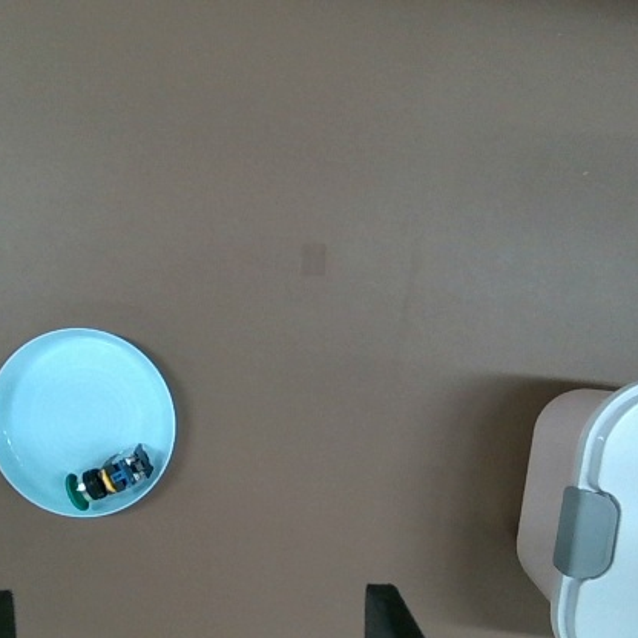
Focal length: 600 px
Operator: Should the blue plate at column 78, row 394 go left or right, in this view, to end up in line with the gripper?
Robot: right
Operator: On the screen, to get to the blue plate at column 78, row 394, which vertical direction does the grey clip need to take?
Robot: up
Operator: To put the grey clip where the blue plate at column 78, row 394 is, should it go right or left in the photo?
Robot: left
